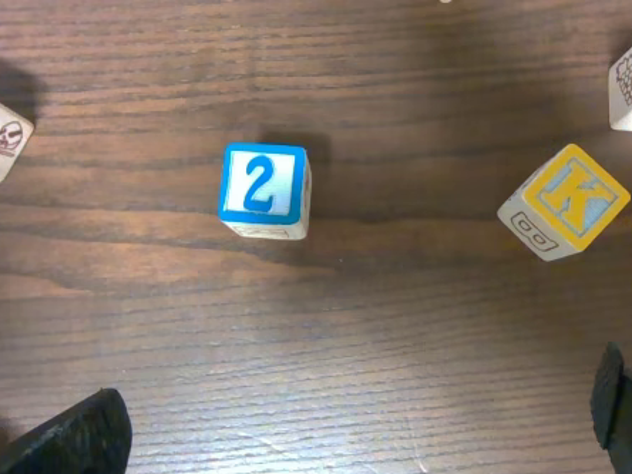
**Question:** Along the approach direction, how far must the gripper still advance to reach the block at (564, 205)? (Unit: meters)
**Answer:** 0.088 meters

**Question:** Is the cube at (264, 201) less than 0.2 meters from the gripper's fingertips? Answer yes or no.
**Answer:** yes

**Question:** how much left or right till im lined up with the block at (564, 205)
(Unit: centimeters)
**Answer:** right: 7.6 centimeters

